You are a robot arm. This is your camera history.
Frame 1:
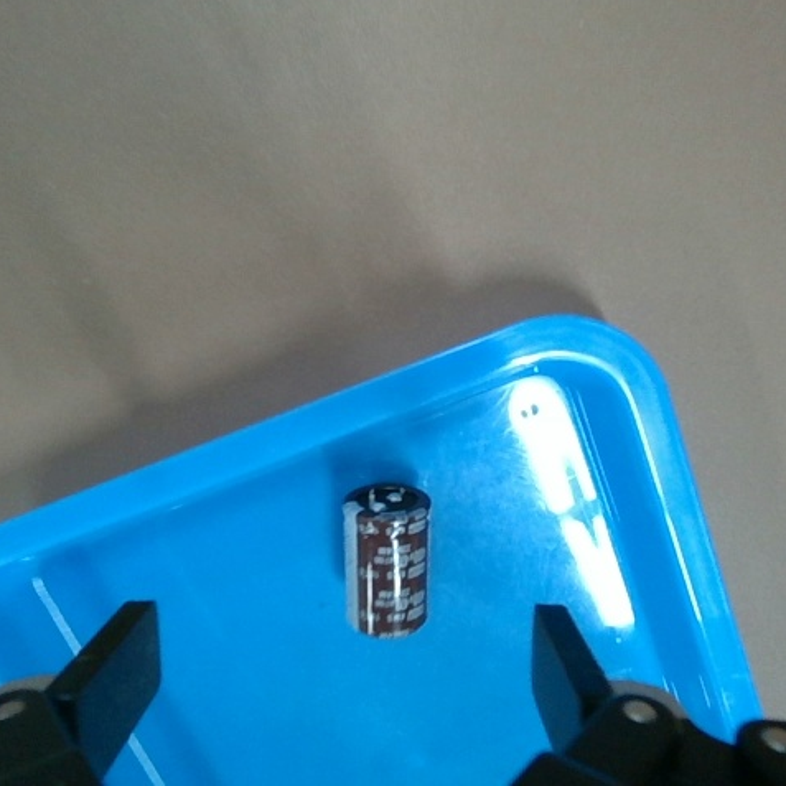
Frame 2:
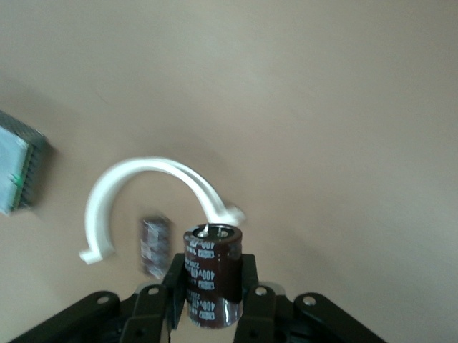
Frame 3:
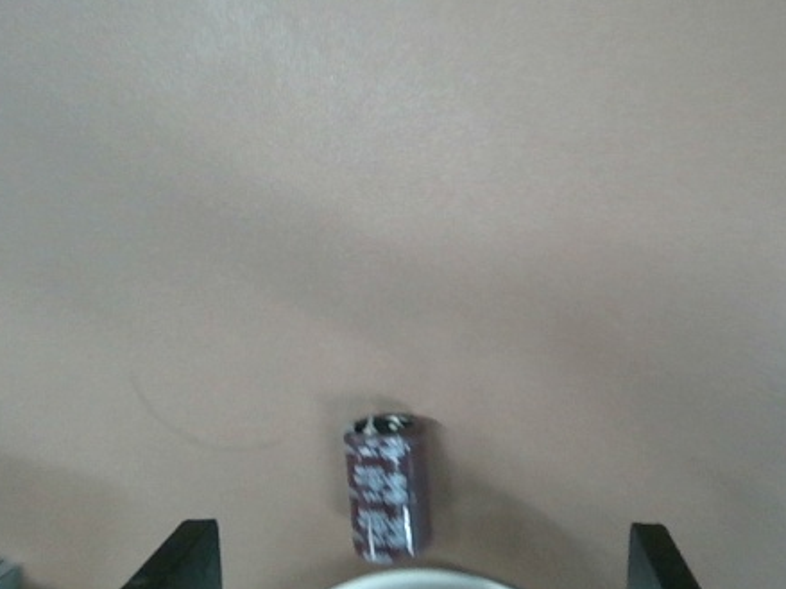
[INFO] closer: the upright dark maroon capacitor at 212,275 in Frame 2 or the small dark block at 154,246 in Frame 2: the upright dark maroon capacitor
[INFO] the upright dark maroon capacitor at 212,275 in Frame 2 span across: 0.026 m
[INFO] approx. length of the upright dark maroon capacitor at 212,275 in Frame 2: 0.051 m
